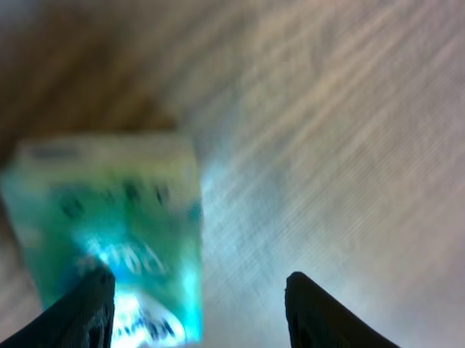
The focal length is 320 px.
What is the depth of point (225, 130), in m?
0.115
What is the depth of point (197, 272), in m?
0.099
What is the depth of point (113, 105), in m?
0.098
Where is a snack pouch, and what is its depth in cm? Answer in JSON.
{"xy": [100, 192], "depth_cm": 8.2}
